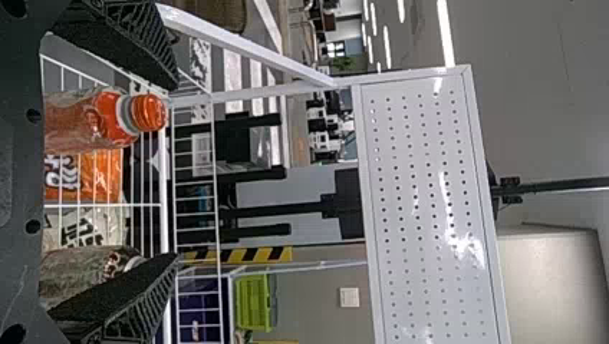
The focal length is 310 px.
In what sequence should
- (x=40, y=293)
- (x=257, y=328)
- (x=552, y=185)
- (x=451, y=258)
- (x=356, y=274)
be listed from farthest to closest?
(x=356, y=274)
(x=257, y=328)
(x=552, y=185)
(x=451, y=258)
(x=40, y=293)

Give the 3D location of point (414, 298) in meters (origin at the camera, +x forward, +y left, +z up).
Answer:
(0.466, -0.165, -0.193)

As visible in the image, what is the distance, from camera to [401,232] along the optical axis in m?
0.478

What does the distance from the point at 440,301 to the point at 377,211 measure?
161 mm

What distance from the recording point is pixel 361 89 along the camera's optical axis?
50.9cm

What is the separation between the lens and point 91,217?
1.743 ft

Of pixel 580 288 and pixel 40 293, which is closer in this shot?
pixel 40 293

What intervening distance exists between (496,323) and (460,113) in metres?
0.315

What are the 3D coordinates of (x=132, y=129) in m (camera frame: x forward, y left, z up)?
(0.315, 0.175, 0.042)

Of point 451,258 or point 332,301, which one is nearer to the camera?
point 451,258

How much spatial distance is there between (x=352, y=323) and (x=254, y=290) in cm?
68.2

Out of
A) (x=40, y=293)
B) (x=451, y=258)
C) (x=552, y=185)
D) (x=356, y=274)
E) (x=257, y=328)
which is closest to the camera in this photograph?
(x=40, y=293)

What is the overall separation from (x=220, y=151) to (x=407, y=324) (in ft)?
6.492

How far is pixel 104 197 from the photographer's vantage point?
0.548 m

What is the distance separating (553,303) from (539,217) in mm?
671

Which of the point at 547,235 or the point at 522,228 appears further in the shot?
the point at 522,228

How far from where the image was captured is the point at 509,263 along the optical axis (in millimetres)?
1911

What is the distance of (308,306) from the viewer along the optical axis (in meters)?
2.060

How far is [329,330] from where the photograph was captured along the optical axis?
6.632 ft

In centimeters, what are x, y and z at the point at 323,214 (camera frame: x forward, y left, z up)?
(138.6, -8.5, -19.4)

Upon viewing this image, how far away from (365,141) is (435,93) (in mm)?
135

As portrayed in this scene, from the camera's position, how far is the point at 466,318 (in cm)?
45.3

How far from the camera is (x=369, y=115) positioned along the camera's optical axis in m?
0.503
